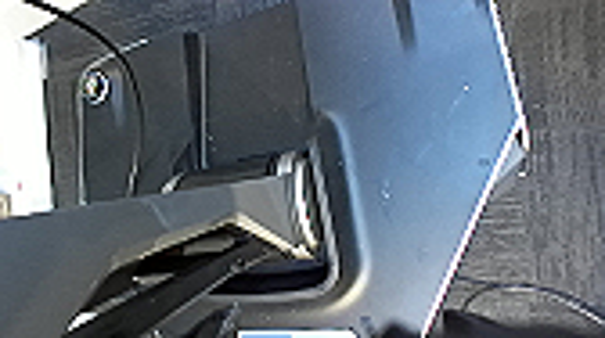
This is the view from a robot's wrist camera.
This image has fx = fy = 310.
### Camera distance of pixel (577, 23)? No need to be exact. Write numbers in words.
fifty-three centimetres

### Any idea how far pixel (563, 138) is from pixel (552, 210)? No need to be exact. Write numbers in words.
thirteen centimetres

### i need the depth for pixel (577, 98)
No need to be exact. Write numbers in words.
fifty-four centimetres

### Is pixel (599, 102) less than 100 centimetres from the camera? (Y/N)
Y

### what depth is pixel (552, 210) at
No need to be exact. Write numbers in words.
fifty-seven centimetres

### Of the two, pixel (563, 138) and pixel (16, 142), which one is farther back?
pixel (16, 142)

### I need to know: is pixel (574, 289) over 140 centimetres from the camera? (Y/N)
N

